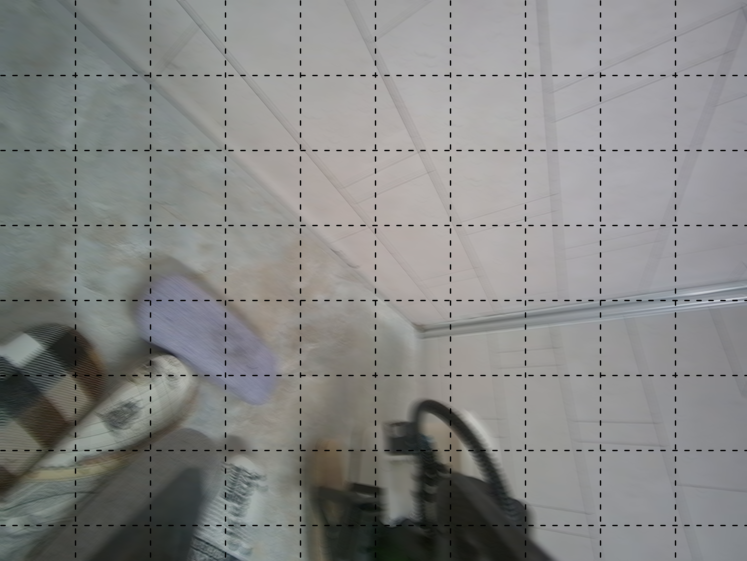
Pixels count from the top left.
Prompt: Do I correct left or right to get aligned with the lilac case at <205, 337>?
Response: left

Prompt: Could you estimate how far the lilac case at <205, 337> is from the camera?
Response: roughly 0.280 metres

